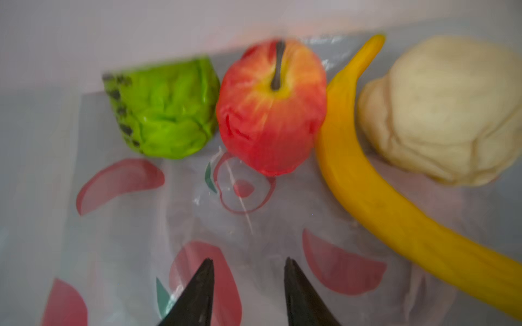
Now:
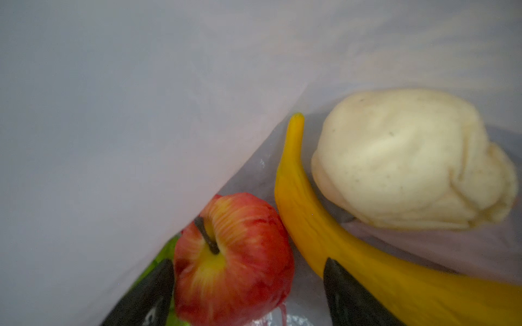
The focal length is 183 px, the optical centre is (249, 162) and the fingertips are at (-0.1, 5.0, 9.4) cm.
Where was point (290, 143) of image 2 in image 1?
[359, 59]
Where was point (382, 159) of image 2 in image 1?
[449, 90]
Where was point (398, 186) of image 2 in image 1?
[446, 116]
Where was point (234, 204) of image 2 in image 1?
[313, 57]
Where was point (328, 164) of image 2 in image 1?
[399, 77]
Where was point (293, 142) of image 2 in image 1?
[362, 58]
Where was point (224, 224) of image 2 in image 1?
[304, 62]
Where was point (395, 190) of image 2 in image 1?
[441, 118]
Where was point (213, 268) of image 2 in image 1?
[271, 95]
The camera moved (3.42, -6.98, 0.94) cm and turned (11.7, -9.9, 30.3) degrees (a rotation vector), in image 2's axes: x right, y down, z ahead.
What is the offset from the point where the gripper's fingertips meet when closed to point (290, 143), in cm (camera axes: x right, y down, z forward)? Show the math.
Match in image 1: (359, 59)
Lens distortion: small
Corrected for the turn = (359, 59) rotated by (-11.7, 9.9, -30.3) degrees = (330, 49)
Parallax in y = 49 − 143 = -94 px
Pixels from centre = 49 − 162 = -113 px
Depth = (focal length × move down − pixels from centre × move ahead) / parallax = (183 × (-6.98) − (-113) × 0.94) / (-94) = (-1277.34 − (-106.22)) / (-94) = -1171.12 / (-94) = 12.5 cm
Right of the camera = (x − centre x) × depth / focal length = (290 − 249) × 12.5 / 183 = 2.8 cm
Down from the camera = (y − centre y) × depth / focal length = (143 − 162) × 12.5 / 183 = -1.3 cm
Offset = (right, down, depth) − fingertips = (2.8, -1.3, 12.5) − (-0.1, 5.0, 9.4) = (2.9, -6.3, 3.1) cm
Would closing now pinch that exact spot? no
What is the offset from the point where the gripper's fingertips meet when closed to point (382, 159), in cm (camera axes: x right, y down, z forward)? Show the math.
Match in image 1: (449, 90)
Lens distortion: small
Corrected for the turn = (449, 90) rotated by (-11.7, 9.9, -30.3) degrees = (435, 16)
Parallax in y = 16 − 159 = -143 px
Pixels from centre = 16 − 162 = -146 px
Depth = (focal length × move down − pixels from centre × move ahead) / parallax = (183 × (-6.98) − (-146) × 0.94) / (-143) = (-1277.34 − (-137.24)) / (-143) = -1140.1 / (-143) = 8.0 cm
Right of the camera = (x − centre x) × depth / focal length = (382 − 249) × 8.0 / 183 = 5.8 cm
Down from the camera = (y − centre y) × depth / focal length = (159 − 162) × 8.0 / 183 = -0.1 cm
Offset = (right, down, depth) − fingertips = (5.8, -0.1, 8.0) − (-0.1, 5.0, 9.4) = (5.9, -5.1, -1.4) cm
Would closing now pinch that exact spot? no
